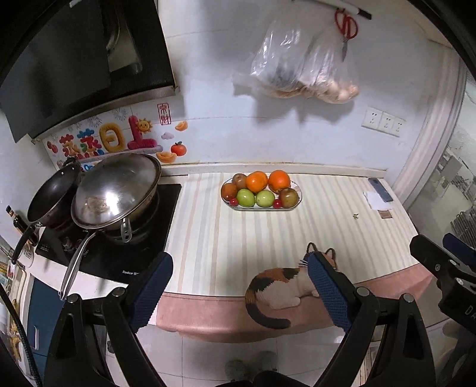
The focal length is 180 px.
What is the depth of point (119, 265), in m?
0.434
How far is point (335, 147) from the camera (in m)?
0.647
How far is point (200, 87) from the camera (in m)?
0.477
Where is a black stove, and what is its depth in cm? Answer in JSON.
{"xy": [108, 260], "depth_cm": 43.9}
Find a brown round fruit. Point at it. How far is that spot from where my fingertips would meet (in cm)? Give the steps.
Where the fingertips would meet: at (239, 249), depth ≈ 13.1 cm
Brown round fruit: at (288, 196), depth ≈ 55.0 cm
Ahead = object depth - fingertip depth = 55.0 - 13.1 = 41.9 cm
Right of the fingertips ≈ 15.2 cm
Down from the fingertips ≈ -5.0 cm
Distance = √(ahead² + right² + down²) = √(41.9² + 15.2² + (-5.0)²) = 44.9 cm
